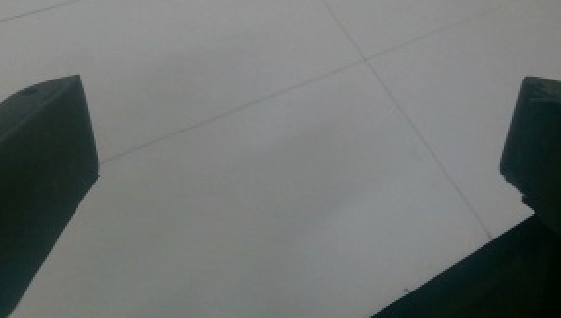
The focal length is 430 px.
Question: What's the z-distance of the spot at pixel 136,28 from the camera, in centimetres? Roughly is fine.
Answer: 21 cm.

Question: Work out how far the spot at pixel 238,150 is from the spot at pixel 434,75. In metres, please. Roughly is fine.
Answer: 0.12 m.

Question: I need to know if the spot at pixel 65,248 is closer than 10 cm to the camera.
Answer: No.

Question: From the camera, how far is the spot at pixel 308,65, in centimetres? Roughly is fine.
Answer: 22 cm.

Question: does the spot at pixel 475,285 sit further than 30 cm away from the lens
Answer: No.

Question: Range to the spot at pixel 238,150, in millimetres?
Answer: 196 mm.

